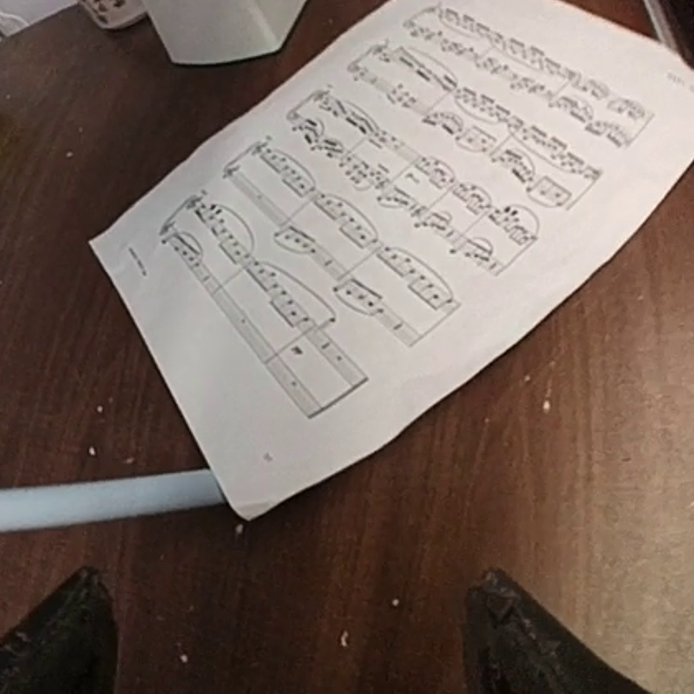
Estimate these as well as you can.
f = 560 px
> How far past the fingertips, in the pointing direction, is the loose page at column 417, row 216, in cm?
17.2cm.
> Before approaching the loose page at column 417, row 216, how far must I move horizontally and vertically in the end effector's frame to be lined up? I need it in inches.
Right: 2.2in, up: 1.1in.
